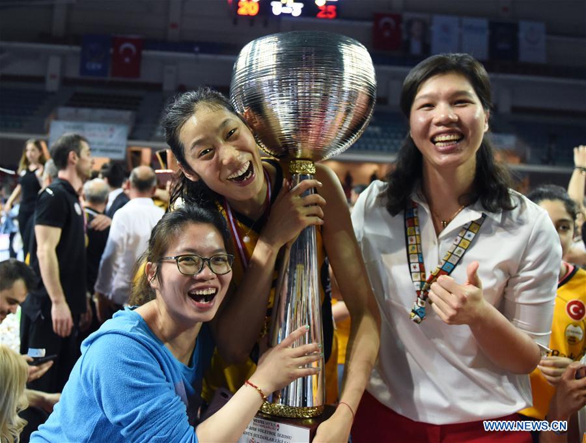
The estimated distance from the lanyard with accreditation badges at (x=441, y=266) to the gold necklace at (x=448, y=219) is 0.13 metres.
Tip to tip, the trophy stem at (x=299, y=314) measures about 0.46 metres.
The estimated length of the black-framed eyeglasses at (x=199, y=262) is 0.13 metres.
